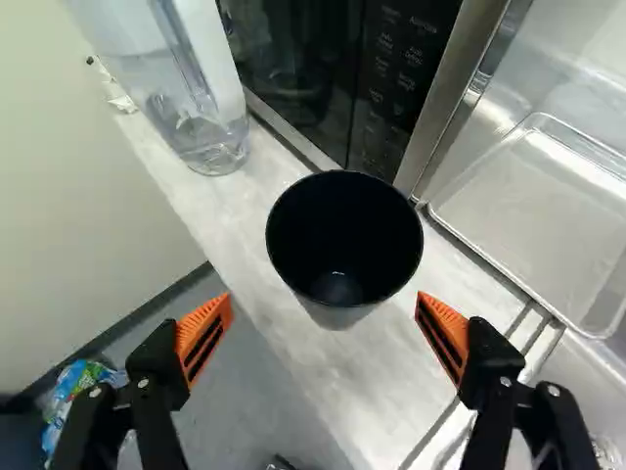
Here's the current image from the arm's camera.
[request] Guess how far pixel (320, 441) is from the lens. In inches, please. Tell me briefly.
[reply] Approximately 31.3 in.
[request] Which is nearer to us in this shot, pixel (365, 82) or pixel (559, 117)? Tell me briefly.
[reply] Should be pixel (365, 82).
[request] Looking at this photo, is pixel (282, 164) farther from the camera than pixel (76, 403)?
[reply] yes
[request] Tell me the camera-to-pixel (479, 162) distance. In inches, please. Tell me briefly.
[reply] It's about 13.2 in away.
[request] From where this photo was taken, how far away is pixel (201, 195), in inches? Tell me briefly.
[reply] It's about 13.7 in away.
